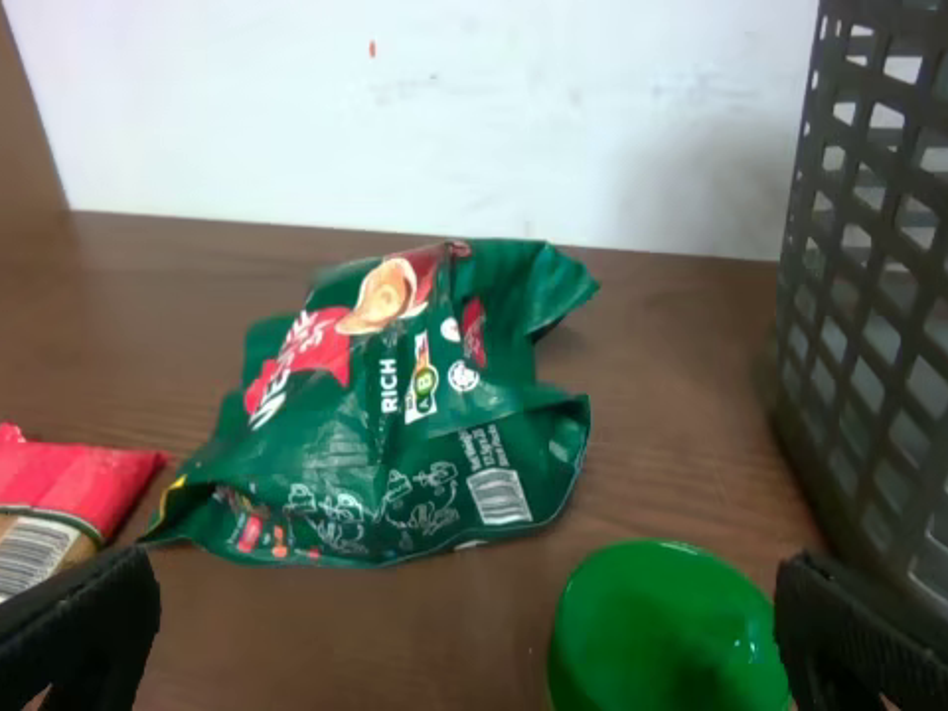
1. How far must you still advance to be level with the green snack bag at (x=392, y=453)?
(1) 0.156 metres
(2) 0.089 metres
(1)
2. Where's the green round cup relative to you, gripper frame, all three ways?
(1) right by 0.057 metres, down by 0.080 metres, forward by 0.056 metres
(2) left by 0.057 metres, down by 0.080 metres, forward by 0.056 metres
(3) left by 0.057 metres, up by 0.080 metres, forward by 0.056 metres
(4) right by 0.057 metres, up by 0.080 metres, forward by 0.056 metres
(1)
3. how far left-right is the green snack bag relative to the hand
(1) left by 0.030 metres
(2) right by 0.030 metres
(1)
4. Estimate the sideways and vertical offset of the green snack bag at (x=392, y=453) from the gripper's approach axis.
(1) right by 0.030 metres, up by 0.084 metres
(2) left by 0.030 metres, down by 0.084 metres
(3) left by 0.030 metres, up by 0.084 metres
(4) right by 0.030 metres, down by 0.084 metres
(2)
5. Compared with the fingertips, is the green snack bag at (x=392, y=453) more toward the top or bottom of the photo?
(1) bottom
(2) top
(2)
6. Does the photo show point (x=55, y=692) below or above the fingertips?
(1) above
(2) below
(2)
